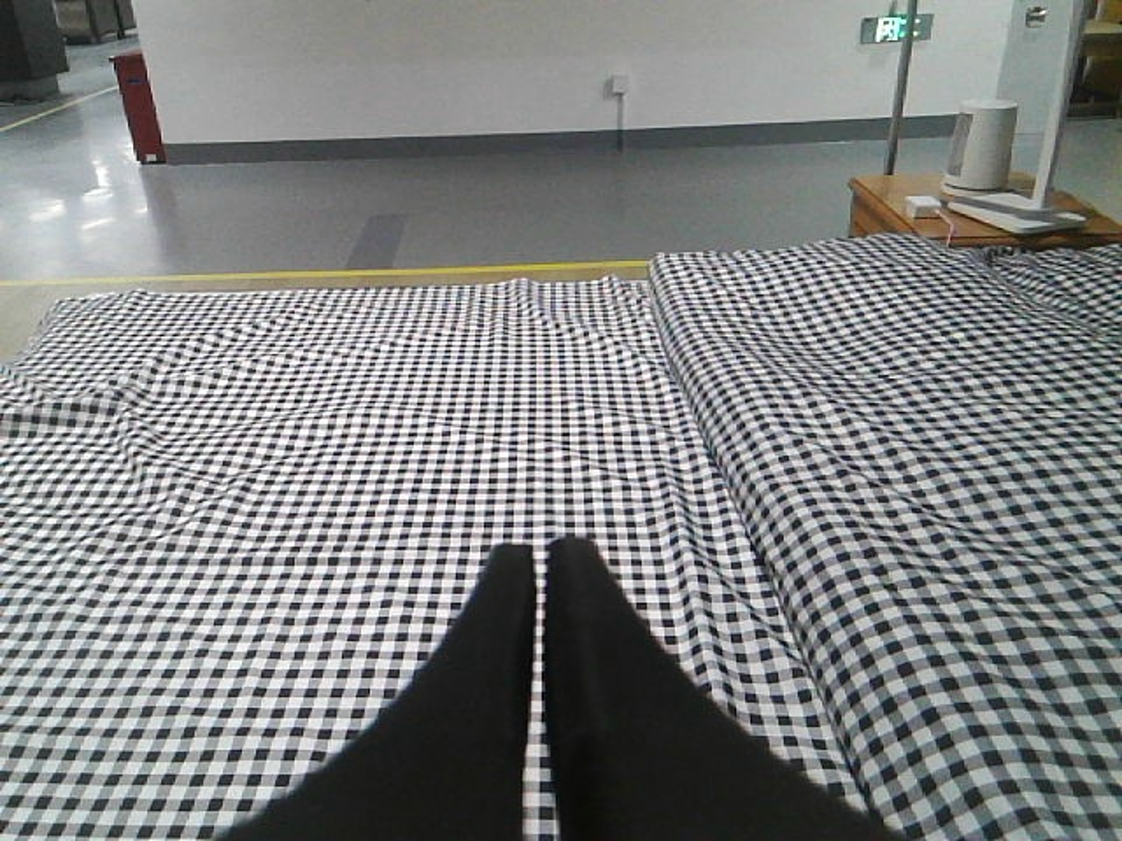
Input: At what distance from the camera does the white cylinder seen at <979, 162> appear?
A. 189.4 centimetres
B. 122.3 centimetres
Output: A
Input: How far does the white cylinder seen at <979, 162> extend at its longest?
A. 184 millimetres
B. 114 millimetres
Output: A
